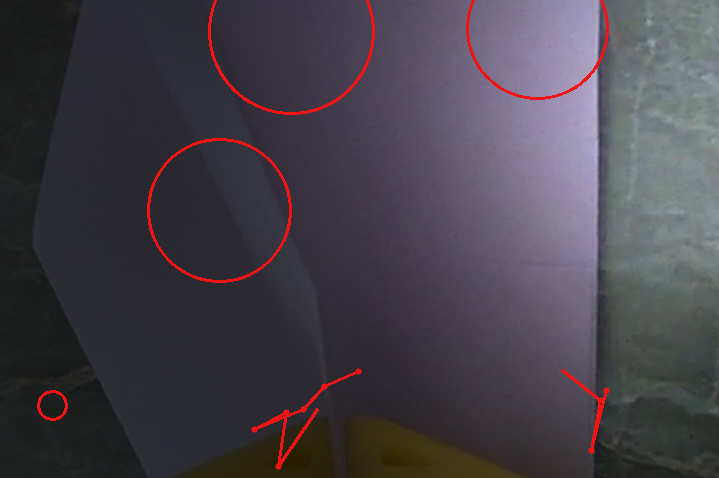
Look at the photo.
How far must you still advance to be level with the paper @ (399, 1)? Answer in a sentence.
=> The remaining forward travel before the fingers are even with the paper @ (399, 1) is 0.042m.
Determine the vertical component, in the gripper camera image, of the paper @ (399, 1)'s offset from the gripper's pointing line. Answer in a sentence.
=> In the gripper's frame, the paper @ (399, 1)'s up/down displacement from the approach line is 0.046m up.
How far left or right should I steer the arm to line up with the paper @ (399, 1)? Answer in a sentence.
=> The TCP must translate sideways to align with the paper @ (399, 1), by 0.007m to the right.
